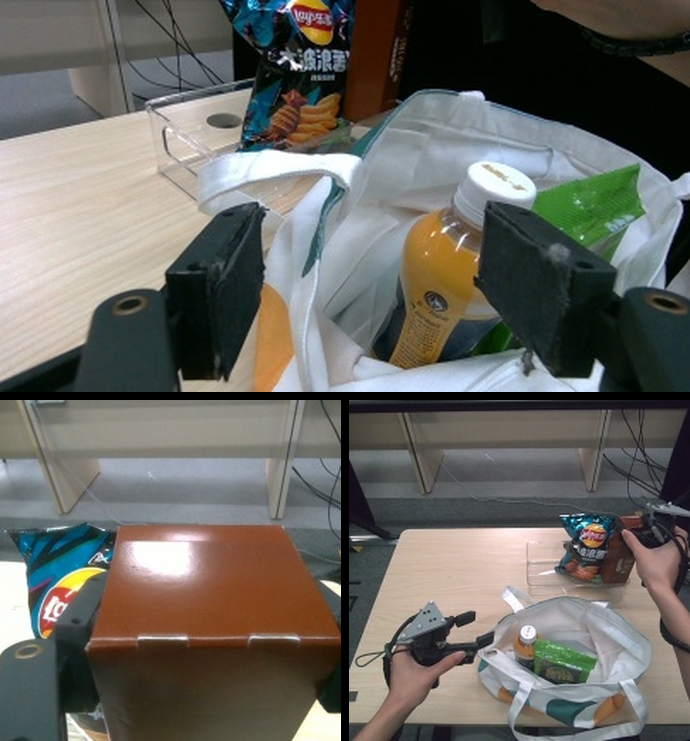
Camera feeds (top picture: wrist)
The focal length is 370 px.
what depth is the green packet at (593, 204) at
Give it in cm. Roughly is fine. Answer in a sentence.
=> The green packet at (593, 204) has a depth from the camera of 20 centimetres.
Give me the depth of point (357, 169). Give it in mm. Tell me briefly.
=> Point (357, 169) has a depth from the camera of 191 millimetres.
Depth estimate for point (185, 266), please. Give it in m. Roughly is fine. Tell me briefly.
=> The depth of point (185, 266) is 0.07 metres.
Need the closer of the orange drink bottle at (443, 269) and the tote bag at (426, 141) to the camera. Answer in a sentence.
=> In this photo, of the orange drink bottle at (443, 269) and the tote bag at (426, 141), the one closer to the camera is the orange drink bottle.
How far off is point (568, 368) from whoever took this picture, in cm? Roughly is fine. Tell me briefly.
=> From the lens, point (568, 368) is about 7 centimetres away.
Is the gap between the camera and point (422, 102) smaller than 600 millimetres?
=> yes
